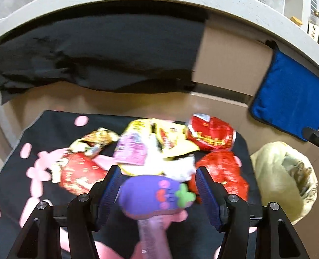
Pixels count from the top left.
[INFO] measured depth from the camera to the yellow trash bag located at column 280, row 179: 9 inches
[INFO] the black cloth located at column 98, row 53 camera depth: 9 inches
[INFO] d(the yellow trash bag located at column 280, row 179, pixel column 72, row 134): 19 inches
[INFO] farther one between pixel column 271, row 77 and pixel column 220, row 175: pixel column 271, row 77
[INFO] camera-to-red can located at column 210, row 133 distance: 12 inches
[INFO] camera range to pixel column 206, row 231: 8 inches
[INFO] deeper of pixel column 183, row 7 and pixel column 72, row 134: pixel column 72, row 134
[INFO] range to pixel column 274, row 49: 9 inches
